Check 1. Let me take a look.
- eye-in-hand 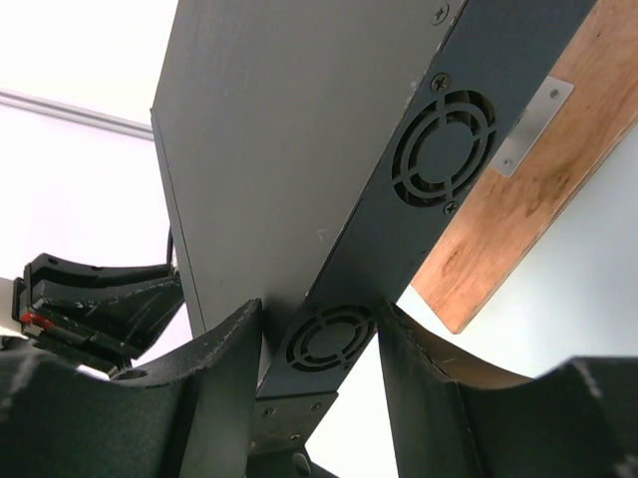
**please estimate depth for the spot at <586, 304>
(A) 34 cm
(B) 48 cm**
A

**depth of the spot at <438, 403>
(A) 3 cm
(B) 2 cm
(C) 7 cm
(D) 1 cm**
C

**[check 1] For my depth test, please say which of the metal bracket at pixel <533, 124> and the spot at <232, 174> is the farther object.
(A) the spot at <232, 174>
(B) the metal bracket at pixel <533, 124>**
B

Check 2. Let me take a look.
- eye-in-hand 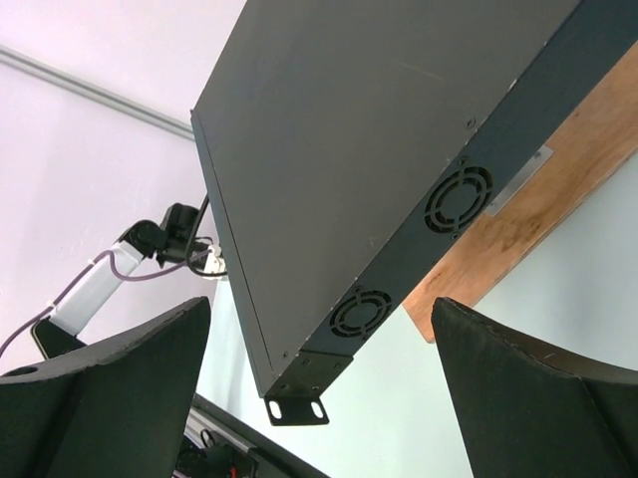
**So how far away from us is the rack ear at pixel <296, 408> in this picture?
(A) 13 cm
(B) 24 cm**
B

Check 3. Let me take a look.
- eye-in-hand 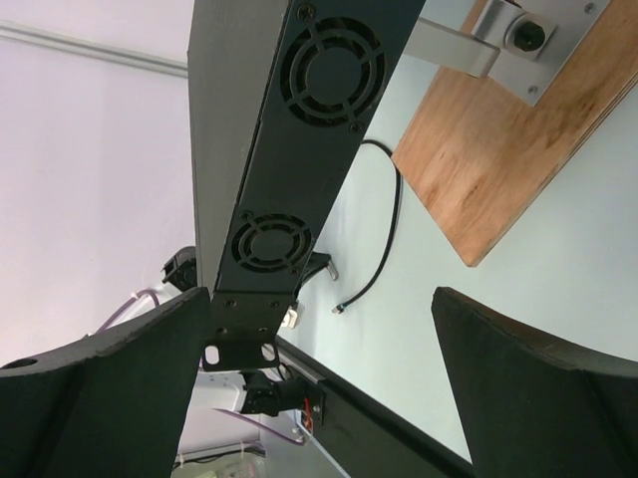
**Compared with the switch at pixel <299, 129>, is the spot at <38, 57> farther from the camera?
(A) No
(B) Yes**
B

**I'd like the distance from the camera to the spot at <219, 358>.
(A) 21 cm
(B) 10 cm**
A

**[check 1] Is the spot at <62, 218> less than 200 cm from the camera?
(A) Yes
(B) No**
A

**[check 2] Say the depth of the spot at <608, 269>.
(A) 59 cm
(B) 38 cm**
B

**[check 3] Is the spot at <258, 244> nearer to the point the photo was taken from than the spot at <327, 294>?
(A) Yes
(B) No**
A

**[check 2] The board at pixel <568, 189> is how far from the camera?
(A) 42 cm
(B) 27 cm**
A

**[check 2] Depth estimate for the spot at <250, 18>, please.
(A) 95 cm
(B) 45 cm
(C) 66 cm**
B

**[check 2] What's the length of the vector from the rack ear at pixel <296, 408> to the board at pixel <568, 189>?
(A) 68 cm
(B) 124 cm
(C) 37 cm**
C

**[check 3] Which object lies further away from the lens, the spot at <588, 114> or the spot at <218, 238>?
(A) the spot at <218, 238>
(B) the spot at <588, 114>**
B

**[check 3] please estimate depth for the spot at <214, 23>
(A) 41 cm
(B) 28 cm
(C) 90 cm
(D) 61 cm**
B

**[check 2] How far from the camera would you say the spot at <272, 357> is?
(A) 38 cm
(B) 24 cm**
B

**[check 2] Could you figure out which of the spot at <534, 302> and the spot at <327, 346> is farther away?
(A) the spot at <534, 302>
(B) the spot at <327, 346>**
A

